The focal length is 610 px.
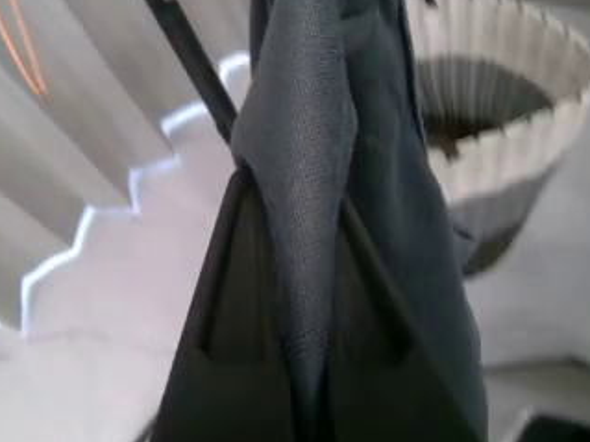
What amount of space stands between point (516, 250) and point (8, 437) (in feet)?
3.82

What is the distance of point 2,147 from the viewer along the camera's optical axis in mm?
1283

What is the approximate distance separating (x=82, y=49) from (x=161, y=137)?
13.92 inches

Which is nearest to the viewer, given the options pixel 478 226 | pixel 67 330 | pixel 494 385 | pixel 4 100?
pixel 494 385

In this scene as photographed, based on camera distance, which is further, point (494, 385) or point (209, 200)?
point (209, 200)

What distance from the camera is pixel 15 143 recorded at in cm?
130.7

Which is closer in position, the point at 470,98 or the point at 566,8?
the point at 470,98

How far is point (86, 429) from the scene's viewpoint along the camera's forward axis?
127.4 cm

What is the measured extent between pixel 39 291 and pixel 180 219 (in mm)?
414

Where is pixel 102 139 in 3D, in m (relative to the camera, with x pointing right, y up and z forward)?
(-0.481, 0.203, 1.454)

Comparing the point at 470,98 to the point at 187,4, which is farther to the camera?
the point at 187,4

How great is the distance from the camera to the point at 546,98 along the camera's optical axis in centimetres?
104.2

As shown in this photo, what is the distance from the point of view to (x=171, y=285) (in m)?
1.41

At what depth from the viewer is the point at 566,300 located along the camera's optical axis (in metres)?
1.17

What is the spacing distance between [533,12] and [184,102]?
0.97 metres

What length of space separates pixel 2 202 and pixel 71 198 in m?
0.20

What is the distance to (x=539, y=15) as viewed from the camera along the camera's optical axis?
933 mm

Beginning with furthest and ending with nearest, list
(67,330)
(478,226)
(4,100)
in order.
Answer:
(67,330) > (4,100) > (478,226)

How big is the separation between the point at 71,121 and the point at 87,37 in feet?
0.65

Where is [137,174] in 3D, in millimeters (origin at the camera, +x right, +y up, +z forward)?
(-427, 125, 1592)

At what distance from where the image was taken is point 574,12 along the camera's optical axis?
1.52 metres

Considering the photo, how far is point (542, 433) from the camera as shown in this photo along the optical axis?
2.746ft

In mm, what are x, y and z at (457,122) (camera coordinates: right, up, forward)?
(322, 198, 1244)
